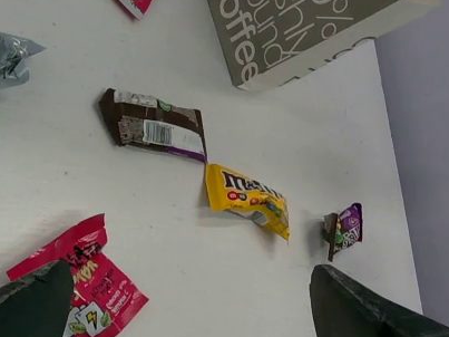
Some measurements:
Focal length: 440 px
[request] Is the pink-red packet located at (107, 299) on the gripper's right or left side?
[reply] left
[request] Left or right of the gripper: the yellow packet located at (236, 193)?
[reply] right
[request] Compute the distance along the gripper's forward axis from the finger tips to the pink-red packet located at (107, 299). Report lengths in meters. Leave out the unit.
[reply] 0.098
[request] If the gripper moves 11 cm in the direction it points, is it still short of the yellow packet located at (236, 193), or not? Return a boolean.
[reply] true
